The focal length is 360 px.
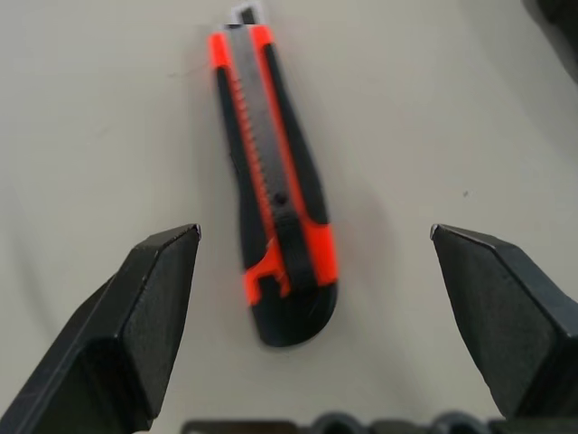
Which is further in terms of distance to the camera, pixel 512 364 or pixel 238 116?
pixel 238 116

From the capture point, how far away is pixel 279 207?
14.6cm

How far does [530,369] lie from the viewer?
6.3 centimetres

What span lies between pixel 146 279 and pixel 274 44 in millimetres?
148

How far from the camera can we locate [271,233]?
0.14 m

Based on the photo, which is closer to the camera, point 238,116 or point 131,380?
point 131,380

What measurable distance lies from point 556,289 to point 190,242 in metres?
0.08

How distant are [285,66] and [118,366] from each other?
15.4cm

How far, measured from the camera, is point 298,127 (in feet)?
0.52

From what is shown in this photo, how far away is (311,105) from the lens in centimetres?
17.1

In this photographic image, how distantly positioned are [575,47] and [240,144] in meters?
0.18

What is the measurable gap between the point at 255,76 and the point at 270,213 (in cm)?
6.4

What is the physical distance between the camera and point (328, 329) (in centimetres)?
14.8

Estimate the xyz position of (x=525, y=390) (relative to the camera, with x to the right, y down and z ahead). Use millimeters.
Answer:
(44, 32, 65)

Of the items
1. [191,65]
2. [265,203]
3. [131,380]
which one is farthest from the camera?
[191,65]

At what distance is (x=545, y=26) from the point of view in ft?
0.59

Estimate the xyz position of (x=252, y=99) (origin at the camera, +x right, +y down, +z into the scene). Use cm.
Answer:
(-1.5, -5.3, 15.7)

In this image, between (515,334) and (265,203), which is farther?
(265,203)

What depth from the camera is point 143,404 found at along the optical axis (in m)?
0.07

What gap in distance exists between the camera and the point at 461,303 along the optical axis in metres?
0.09

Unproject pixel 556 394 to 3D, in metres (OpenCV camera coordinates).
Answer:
(0.047, 0.030, 0.061)

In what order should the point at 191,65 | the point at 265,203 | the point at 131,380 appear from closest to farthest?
the point at 131,380, the point at 265,203, the point at 191,65

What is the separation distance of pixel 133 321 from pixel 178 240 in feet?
0.09
